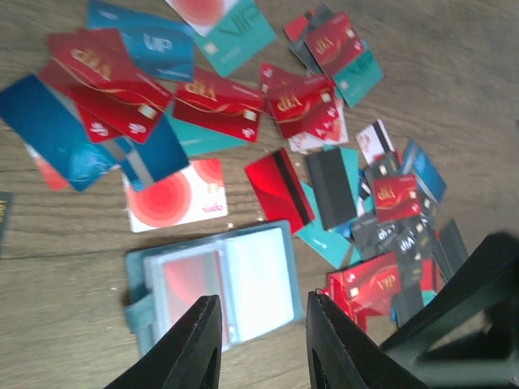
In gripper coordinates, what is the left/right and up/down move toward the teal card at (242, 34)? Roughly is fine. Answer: You'd move 2 centimeters left and 9 centimeters up.
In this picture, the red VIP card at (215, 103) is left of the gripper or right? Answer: Left, no doubt.
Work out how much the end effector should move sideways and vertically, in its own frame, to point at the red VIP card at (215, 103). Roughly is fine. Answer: Move 5 centimeters left and 3 centimeters up.
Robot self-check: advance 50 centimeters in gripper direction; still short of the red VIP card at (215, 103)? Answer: No
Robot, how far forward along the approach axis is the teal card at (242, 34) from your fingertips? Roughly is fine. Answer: Approx. 28 centimeters.
